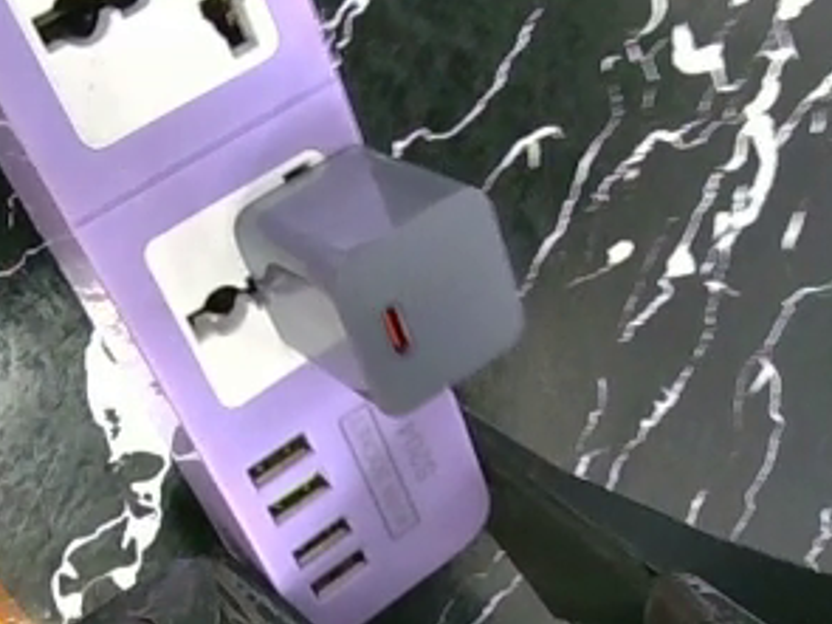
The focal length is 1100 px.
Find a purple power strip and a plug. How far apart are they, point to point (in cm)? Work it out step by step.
Purple power strip: pixel (119, 142), depth ≈ 15.8 cm
Plug: pixel (376, 261), depth ≈ 15.3 cm
Difference across the image ≈ 4.1 cm
Depth difference = 15.8 − 15.3 = 0.5 cm
Total distance = √(difference across the image² + depth difference²) = √(4.1² + 0.5²) = 4.1 cm
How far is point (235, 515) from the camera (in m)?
0.199
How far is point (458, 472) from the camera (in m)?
0.223
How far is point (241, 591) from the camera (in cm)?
21.4
